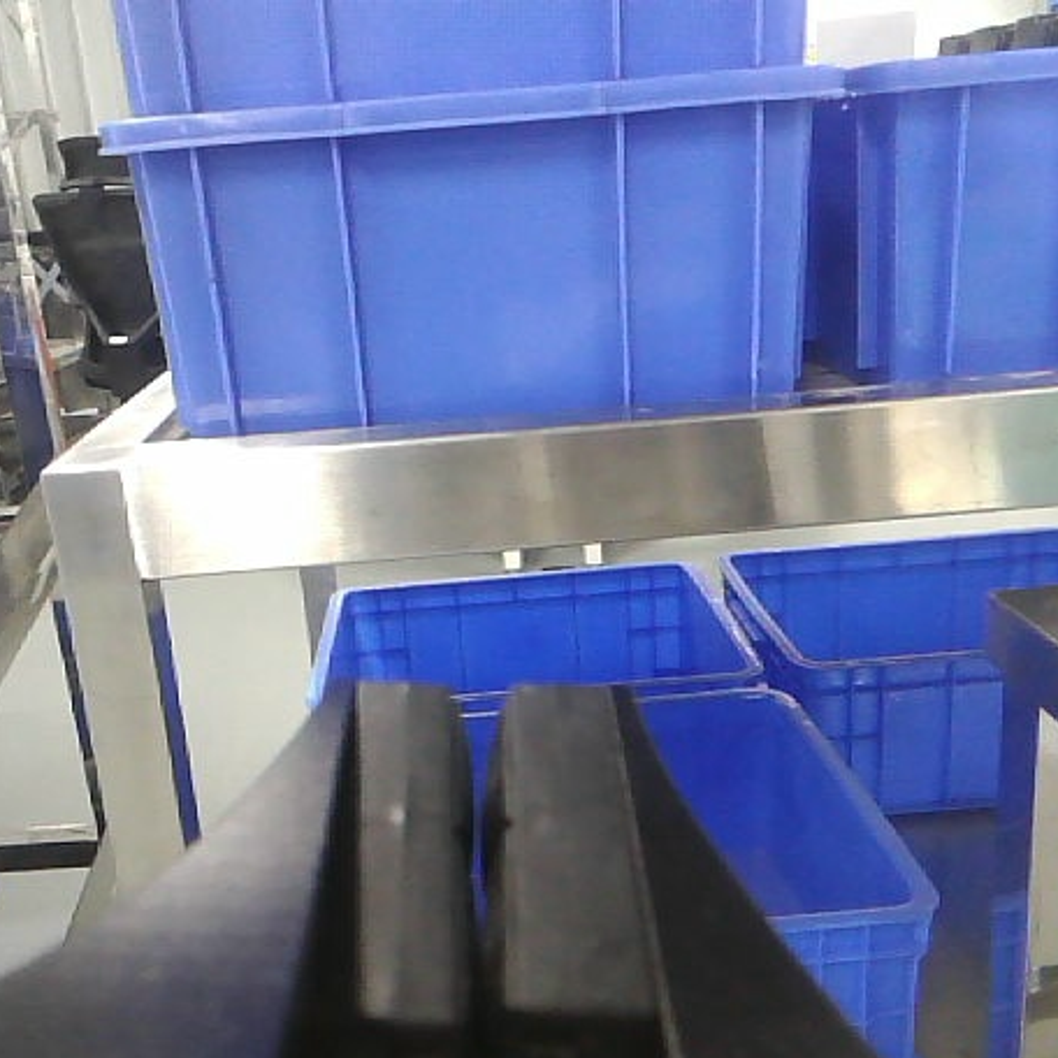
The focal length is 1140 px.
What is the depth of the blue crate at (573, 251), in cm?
55.9
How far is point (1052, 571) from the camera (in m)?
1.334
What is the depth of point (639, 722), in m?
0.110
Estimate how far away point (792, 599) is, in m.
1.338
